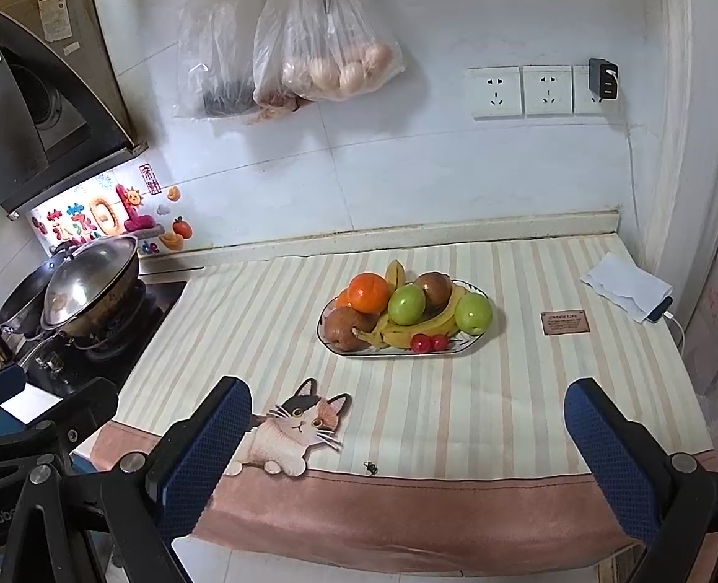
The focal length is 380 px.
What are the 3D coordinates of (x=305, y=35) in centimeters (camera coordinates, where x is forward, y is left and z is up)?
(47.4, 9.2, 37.5)

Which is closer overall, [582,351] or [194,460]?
[194,460]

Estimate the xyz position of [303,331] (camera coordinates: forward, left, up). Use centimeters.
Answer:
(67.4, 9.9, -7.1)

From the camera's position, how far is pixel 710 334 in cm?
49.0

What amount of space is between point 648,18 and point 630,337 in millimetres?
533

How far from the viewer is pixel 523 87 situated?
52.4 centimetres

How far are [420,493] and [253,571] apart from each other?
101.5 centimetres

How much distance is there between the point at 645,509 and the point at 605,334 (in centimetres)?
53.1

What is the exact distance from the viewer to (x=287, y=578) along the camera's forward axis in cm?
96.4

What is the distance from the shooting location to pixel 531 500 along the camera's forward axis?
354 millimetres

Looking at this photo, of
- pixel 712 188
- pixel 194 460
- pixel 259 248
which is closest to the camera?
pixel 194 460

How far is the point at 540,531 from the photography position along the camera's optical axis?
1.061 feet

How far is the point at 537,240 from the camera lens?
699mm

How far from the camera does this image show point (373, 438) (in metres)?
0.48

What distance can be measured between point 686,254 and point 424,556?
0.65 metres

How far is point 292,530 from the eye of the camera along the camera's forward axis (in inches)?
16.21

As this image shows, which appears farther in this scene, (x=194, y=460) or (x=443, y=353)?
(x=443, y=353)
